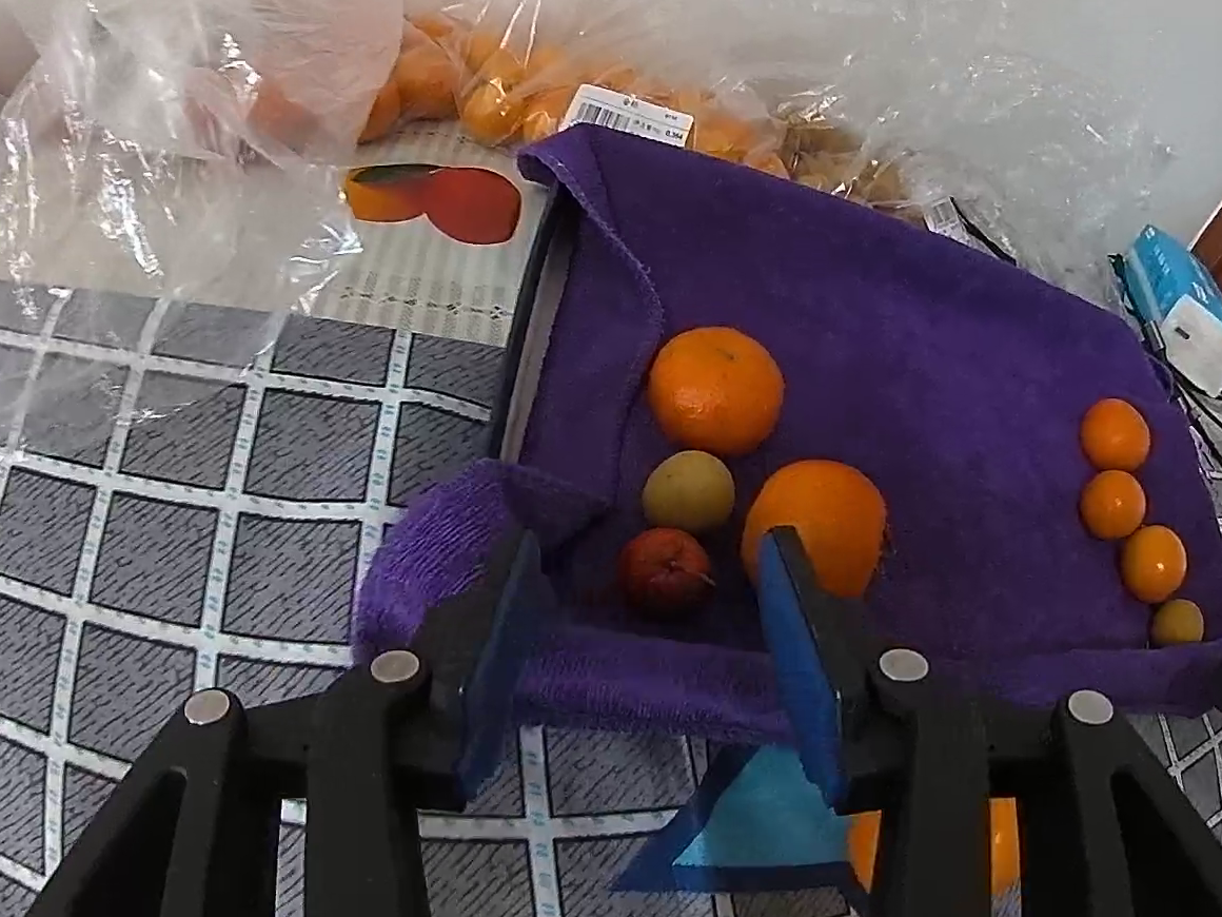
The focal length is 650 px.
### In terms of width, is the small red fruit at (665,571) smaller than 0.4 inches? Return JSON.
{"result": false}

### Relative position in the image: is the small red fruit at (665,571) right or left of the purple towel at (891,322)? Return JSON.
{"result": "left"}

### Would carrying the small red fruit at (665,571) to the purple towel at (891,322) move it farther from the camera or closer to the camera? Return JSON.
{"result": "farther"}

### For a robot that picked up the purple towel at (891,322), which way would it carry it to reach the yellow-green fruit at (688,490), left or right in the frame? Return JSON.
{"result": "left"}

